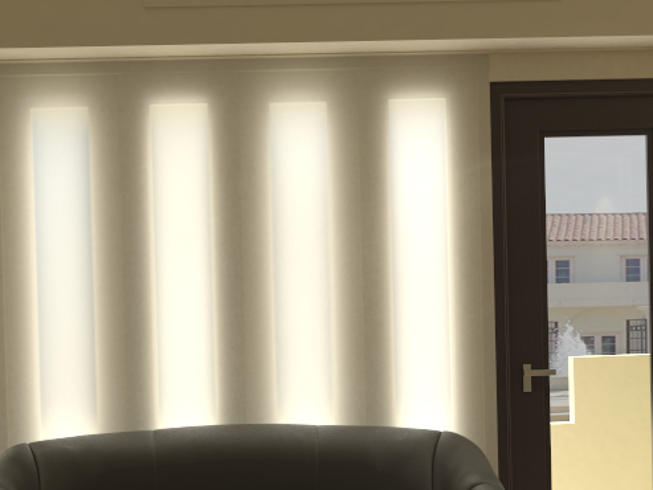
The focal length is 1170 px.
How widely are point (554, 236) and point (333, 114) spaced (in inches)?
47.0

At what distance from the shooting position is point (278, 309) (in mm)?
5428

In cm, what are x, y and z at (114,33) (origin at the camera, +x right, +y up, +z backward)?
(-93, 92, -515)

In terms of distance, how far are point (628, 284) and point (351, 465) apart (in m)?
1.64

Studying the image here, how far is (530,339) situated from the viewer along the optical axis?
555 cm

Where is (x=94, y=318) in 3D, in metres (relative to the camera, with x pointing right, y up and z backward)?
(-1.07, -0.34, -5.36)

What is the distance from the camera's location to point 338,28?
5227mm

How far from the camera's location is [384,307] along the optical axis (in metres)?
5.47

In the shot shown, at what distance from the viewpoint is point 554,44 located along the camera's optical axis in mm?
5444

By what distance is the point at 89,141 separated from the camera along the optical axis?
17.7 feet

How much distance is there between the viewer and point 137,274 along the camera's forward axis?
539cm

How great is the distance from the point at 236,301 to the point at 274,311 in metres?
0.18

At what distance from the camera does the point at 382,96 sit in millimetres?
5514

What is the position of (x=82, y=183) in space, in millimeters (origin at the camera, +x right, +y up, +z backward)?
(-1122, 283, -5389)

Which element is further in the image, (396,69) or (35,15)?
(396,69)

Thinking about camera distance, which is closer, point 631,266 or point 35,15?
point 35,15

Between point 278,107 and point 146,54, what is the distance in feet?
2.13

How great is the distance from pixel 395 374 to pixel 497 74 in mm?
1467

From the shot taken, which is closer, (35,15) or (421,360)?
(35,15)

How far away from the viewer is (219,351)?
17.7 ft

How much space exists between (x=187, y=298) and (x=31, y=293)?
0.72 m
